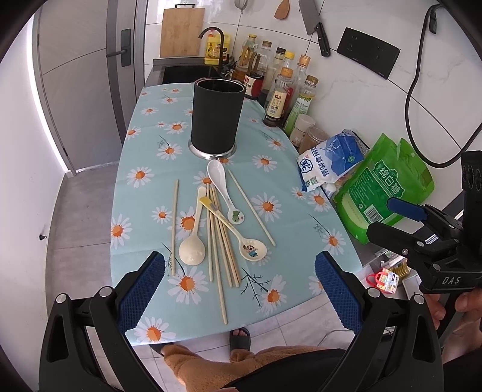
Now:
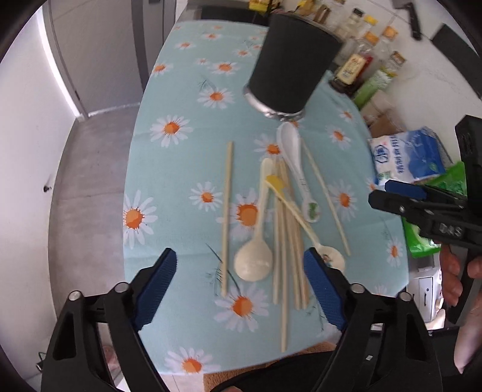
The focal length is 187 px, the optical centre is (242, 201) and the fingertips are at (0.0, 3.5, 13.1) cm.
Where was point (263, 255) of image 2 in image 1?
[198, 247]
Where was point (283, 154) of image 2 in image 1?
[213, 183]
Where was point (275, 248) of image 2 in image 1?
[207, 242]
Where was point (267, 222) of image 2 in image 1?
[201, 226]
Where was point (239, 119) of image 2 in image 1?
[184, 164]
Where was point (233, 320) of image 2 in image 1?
[181, 294]
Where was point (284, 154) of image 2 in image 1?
[213, 183]
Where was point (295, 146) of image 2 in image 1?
[222, 176]
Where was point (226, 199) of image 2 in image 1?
[174, 215]
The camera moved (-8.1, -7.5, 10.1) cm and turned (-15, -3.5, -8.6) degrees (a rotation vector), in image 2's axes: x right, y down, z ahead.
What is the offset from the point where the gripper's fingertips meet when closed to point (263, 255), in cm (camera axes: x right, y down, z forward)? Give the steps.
Match in image 1: (198, 247)
Lens distortion: small
Without the rotation = (198, 247) rotated by (15, 3.5, 8.6) degrees = (208, 191)
Parallax in y = 191 - 255 = -64 px
Pixels from centre = 191 - 201 = -10 px
Depth = (focal length · move down - pixels from centre · move ahead) / parallax = (187 · (-7.5) - (-10) · 10.1) / (-64) = (-1402.5 - (-101)) / (-64) = -1301.5 / (-64) = 20.3 cm
Right of the camera ≈ 2.4 cm
Down from the camera ≈ 6.0 cm
Offset = (right, down, depth) - fingertips = (2.4, 6.0, 20.3) - (0.0, 3.5, 13.1) = (2.4, 2.5, 7.2) cm
Between the fingers? no
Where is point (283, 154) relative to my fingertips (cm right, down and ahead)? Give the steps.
Match in image 1: (213, 183)
Lens distortion: small
Without the rotation = (213, 183) rotated by (15, 3.5, 8.6) degrees = (230, 128)
Parallax in x = 230 - 283 = -53 px
Pixels from centre = 230 - 242 = -12 px
Depth = (focal length · move right - pixels from centre · move ahead) / parallax = (187 · (-8.1) - (-12) · 10.1) / (-53) = (-1514.7 - (-121.2)) / (-53) = -1393.5 / (-53) = 26.3 cm
Right of the camera ≈ 6.0 cm
Down from the camera ≈ -6.9 cm
Offset = (right, down, depth) - fingertips = (6.0, -6.9, 26.3) - (0.0, 3.5, 13.1) = (6.0, -10.4, 13.2) cm
Between the fingers? no
